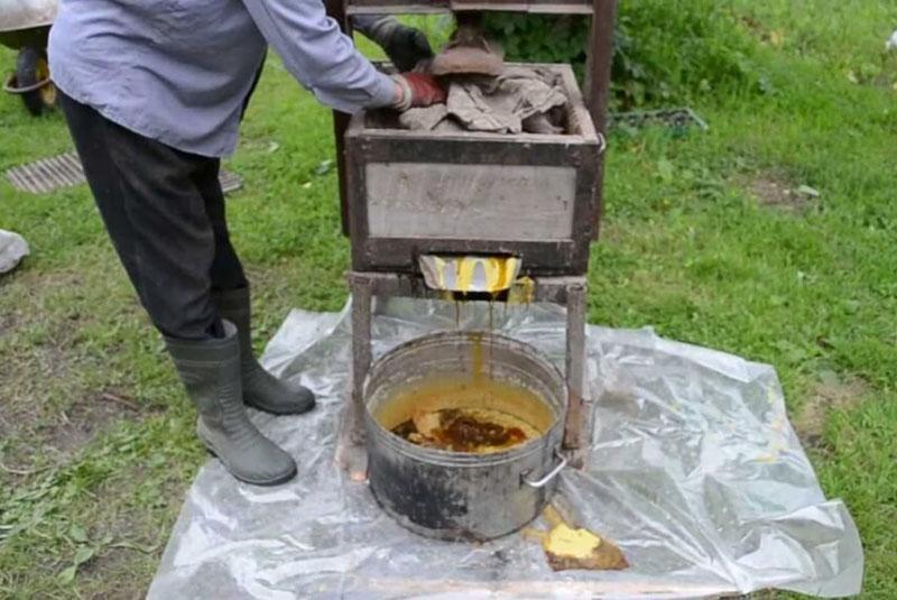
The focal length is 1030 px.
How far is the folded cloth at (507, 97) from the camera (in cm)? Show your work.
Edge pixels: (447, 100), (567, 101)
Real size ≈ 28.6 cm
Size in the image = sqrt((567 - 447)^2 + (101 - 100)^2) = 120 px
Distance from the camera = focal length * real size / size in the image = 1030 * 28.6 / 120 = 245.5 cm
